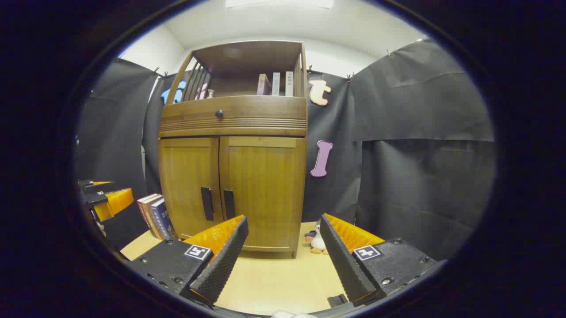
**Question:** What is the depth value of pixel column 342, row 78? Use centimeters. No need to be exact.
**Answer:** I'd estimate 102 cm.

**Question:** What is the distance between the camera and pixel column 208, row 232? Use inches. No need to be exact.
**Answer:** 4 in or so.

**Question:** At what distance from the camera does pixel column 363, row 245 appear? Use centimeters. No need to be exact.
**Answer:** It's roughly 8 cm from the lens.

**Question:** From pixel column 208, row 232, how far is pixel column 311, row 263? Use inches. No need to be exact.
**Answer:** 24 in or so.

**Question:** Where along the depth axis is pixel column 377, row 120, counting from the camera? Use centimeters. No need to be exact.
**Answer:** Roughly 75 cm.

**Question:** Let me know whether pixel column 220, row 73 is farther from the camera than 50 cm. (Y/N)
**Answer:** Y

